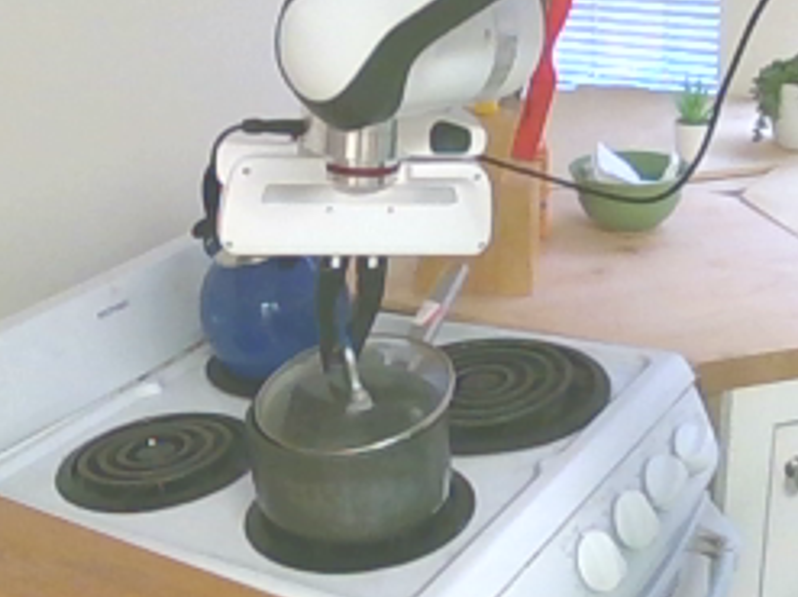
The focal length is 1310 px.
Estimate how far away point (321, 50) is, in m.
0.75
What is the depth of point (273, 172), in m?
0.92
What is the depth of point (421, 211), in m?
0.94
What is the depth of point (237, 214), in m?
0.92
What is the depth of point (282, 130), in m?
0.92
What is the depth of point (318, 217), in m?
0.93
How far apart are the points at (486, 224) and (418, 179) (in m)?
0.06
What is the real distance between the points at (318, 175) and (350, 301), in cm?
10.3
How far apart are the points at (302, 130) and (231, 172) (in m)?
0.06
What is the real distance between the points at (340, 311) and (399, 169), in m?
0.12
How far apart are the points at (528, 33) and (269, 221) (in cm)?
23.1
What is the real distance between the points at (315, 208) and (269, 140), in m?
0.06
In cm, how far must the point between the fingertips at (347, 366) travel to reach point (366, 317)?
4.8
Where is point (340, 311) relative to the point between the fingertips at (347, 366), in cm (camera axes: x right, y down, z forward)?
-0.5, -4.1, -3.2
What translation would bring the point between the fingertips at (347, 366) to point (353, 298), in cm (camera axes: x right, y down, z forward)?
0.5, -5.1, -2.1
